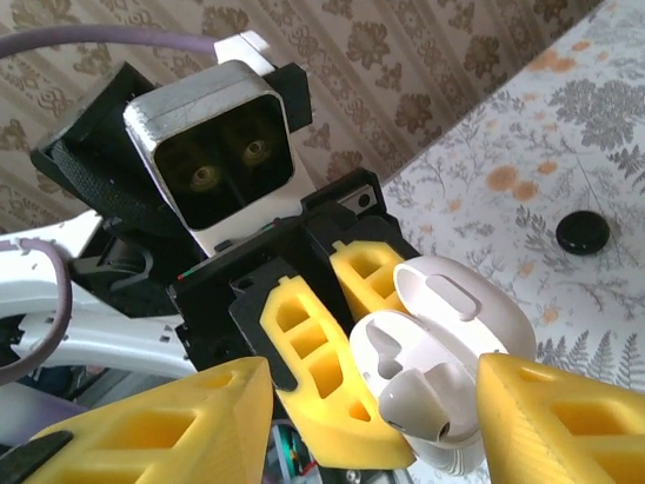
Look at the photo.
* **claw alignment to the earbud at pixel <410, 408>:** right by 0.3 in and down by 0.6 in
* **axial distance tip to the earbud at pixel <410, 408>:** 0.2 in
